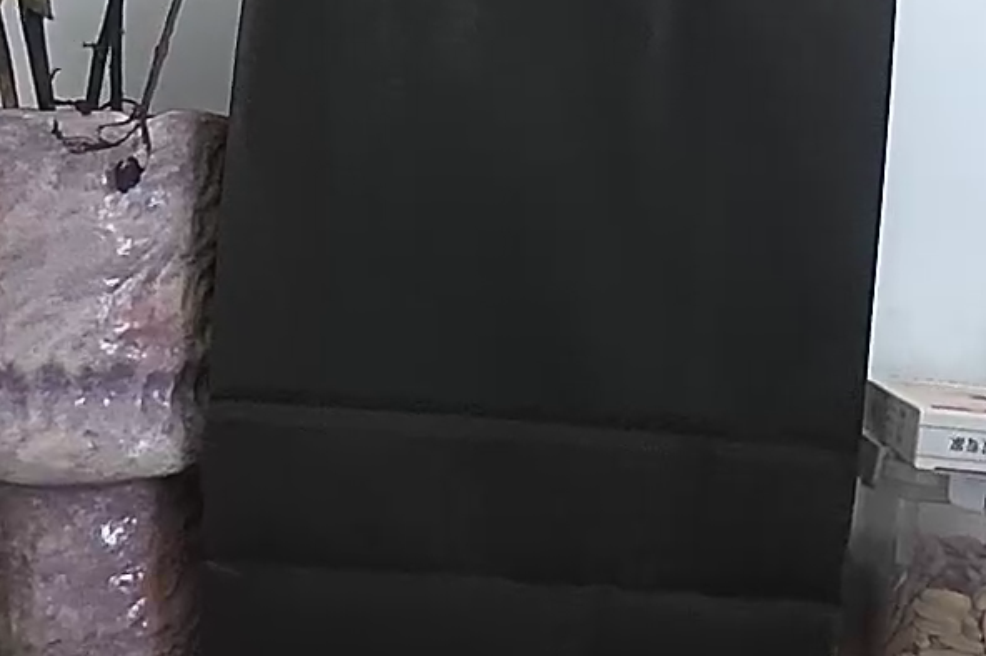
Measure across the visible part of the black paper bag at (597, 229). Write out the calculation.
Real size ≈ 24.5 cm
Opposite edges: (224, 200), (874, 252)
Size in the image = √((874 − 224)² + (252 − 200)²) = 652 px
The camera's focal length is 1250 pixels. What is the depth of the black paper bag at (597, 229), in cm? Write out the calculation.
Depth = focal length × real size ÷ size in the image = 1250 × 24.5 ÷ 652 = 47.0 cm
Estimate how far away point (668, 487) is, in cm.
47.2
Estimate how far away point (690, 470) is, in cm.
47.0
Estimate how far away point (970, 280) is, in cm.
56.9
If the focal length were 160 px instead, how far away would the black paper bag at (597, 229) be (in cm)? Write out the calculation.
Depth = focal length × real size ÷ size in the image = 160 × 24.5 ÷ 652 = 6.0 cm
